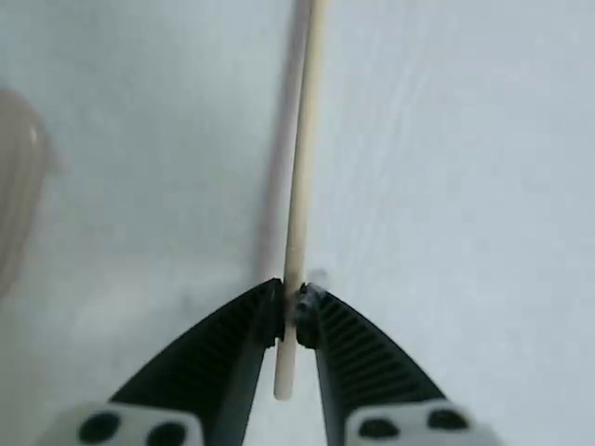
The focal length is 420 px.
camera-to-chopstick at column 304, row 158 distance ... 14.2 centimeters
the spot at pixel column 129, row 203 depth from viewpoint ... 13.9 centimeters
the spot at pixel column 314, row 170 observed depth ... 14.6 centimeters
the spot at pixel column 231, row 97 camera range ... 13.7 centimeters
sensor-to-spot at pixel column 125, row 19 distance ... 13.1 centimeters
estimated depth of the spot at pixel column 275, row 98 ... 14.0 centimeters
